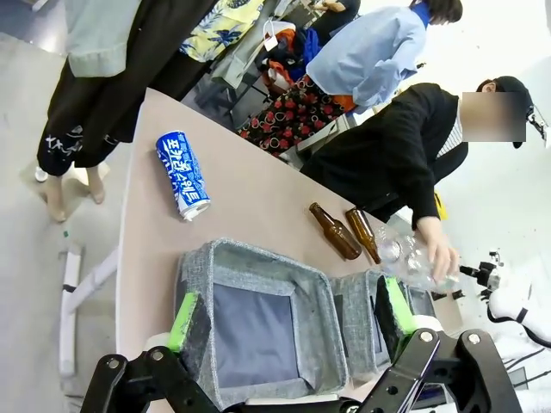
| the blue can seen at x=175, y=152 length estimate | 13.6 cm |
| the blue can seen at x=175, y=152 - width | 4.8 cm |
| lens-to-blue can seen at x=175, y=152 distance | 45.6 cm |
